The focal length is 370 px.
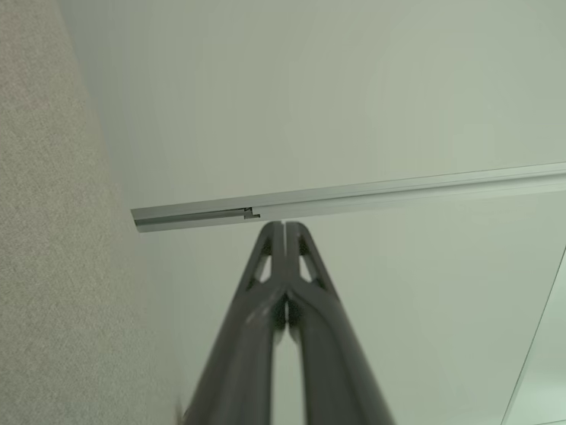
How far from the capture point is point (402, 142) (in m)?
0.719

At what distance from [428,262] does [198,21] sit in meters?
0.701

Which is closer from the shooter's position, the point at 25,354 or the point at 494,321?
the point at 25,354

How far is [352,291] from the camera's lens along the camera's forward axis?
0.897m

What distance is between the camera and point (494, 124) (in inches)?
28.04

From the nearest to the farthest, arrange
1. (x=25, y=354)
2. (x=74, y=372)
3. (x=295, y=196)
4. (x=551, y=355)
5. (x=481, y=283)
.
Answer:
(x=25, y=354), (x=74, y=372), (x=295, y=196), (x=481, y=283), (x=551, y=355)

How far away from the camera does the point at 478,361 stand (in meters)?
1.076

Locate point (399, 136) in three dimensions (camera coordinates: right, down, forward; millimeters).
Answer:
(228, -146, 711)

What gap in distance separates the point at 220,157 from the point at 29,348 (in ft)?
1.689

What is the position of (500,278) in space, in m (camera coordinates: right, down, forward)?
(0.551, 0.167, 0.914)

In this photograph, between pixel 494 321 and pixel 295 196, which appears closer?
pixel 295 196

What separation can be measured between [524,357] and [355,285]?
64.2cm

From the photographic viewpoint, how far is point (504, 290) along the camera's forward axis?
0.937 meters

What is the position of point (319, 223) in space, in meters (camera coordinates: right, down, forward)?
(0.081, 0.025, 0.794)

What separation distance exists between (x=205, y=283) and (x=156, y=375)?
1.425ft

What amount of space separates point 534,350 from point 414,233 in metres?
0.632

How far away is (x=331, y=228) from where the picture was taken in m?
0.806

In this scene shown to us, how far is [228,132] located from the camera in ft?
2.222

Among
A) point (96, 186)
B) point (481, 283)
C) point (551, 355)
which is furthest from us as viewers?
point (551, 355)

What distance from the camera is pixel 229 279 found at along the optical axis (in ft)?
2.811

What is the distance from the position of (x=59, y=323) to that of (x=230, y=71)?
0.486 m

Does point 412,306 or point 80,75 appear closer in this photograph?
point 80,75

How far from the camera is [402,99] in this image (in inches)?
26.49
